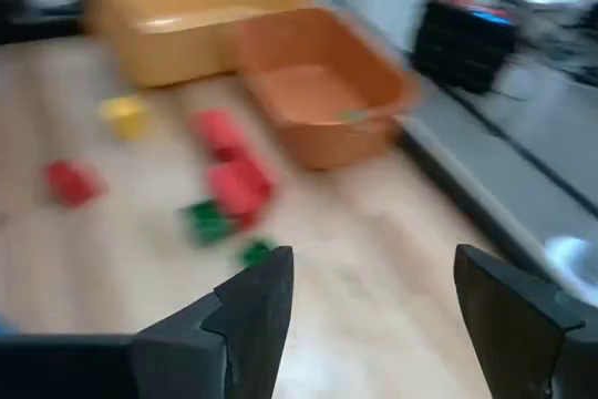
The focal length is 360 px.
> A tool is carried from the green block at (210, 225) straight over to the red block at (72, 182). Does it head right or left in the picture?
left
> For someone standing behind the camera and looking the same way, is the red block at (72, 182) to their right or left?
left
